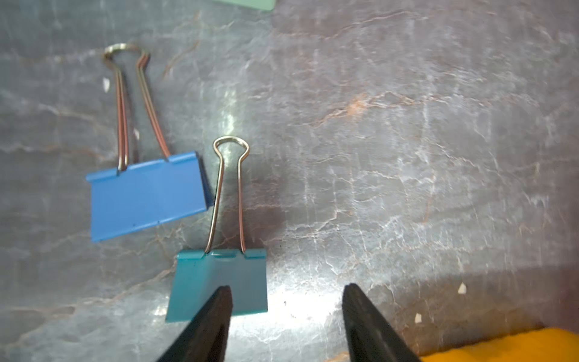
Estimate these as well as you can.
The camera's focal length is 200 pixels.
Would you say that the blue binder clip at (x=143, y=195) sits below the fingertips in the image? No.
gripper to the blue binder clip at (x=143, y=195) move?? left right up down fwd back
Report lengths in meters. The fingertips need to go 0.072 m left, 0.035 m up and 0.025 m forward.
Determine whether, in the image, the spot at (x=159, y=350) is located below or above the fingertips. The spot at (x=159, y=350) appears below the fingertips in the image.
